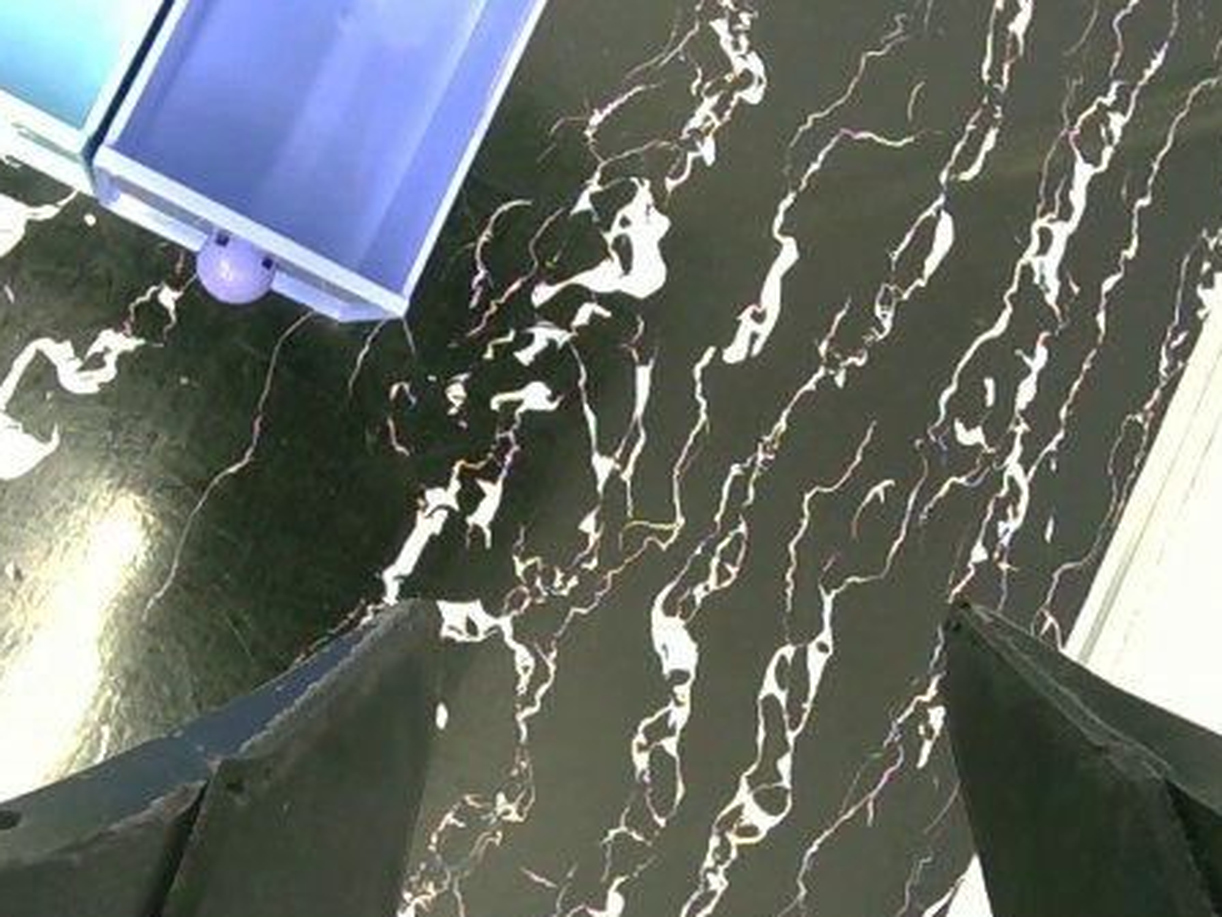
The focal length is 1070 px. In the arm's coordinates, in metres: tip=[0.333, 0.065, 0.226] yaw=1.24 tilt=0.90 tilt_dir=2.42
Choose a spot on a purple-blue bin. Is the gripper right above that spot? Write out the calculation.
Purple-blue bin: pixel (315, 94)
Going straight down, the gripper lands at: (402, 514)
Gap right in the picture ~ -0.024 m
Gap up in the picture ~ 0.127 m
Picture right, in the arm's axes = (cos(yaw), sin(yaw)) = (cos(1.24), sin(1.24)) = (0.325, 0.946)
Picture up, in the arm's axes = (-sin(yaw), cos(yaw)) = (-0.946, 0.325)
Move = gap right * picture right + gap up * picture up = -0.024 * (0.325, 0.946) + 0.127 * (-0.946, 0.325) = (-0.128, 0.019) m
New position = tip + move = (0.333, 0.065) + (-0.128, 0.019) = (0.205, 0.084) m
Distance to move = sqrt((-0.128)**2 + 0.019**2) = 0.129 m
Lined up (within 0.02 m)? 0.129 >= 0.02, so no
